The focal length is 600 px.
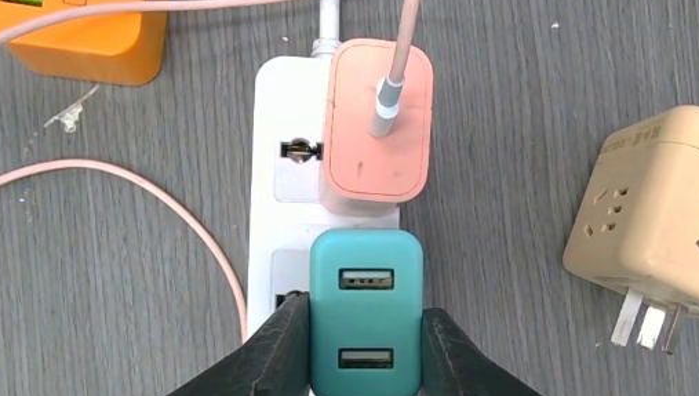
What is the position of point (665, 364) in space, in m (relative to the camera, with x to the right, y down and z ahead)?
(0.128, 0.068, 0.230)

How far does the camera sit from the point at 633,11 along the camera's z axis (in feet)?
0.807

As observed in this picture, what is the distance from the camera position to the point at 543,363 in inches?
8.91

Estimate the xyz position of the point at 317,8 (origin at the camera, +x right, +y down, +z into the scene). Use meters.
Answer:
(-0.012, -0.072, 0.235)

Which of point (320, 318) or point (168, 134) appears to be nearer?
point (320, 318)

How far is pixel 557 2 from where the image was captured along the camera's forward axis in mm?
244

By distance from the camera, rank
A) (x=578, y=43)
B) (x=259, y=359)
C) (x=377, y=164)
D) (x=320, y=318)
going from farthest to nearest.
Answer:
(x=578, y=43) > (x=377, y=164) > (x=320, y=318) > (x=259, y=359)

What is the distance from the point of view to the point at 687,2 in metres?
0.249

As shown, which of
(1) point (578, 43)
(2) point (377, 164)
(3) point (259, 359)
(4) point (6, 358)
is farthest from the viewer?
(1) point (578, 43)

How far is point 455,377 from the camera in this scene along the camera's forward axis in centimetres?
9.2

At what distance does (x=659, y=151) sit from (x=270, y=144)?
0.123 metres

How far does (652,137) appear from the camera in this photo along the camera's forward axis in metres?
0.192

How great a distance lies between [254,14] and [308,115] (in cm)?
6.0

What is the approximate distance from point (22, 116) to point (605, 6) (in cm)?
22.9

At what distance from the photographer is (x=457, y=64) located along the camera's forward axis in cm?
23.7

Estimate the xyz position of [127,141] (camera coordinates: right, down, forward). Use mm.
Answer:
(-81, -20, 224)

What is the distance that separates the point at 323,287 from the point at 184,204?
106mm

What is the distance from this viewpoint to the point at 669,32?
24.6cm

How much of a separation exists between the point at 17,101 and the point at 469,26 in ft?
0.560

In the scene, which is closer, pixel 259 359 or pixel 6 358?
pixel 259 359

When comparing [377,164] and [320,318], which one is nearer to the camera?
[320,318]

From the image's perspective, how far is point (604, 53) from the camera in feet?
0.797

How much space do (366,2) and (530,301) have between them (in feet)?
0.435
